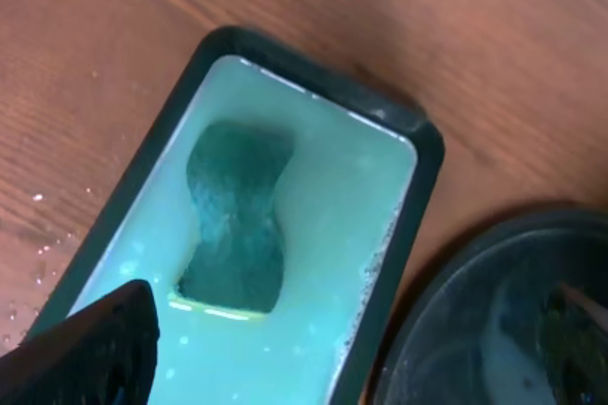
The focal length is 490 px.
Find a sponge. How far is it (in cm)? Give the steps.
Pixel: (232, 217)
Endpoints: (227, 309), (243, 124)
Size in the image = √((243 - 227)² + (309 - 124)²) = 186 px
True size ≈ 12.5 cm
Distance = focal length × true size / size in the image = 490 × 12.5 / 186 = 32.9 cm
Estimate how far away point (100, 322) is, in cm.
7.5
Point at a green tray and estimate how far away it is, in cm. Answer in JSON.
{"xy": [425, 157], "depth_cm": 37.9}
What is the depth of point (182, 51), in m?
0.362
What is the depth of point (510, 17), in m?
0.451
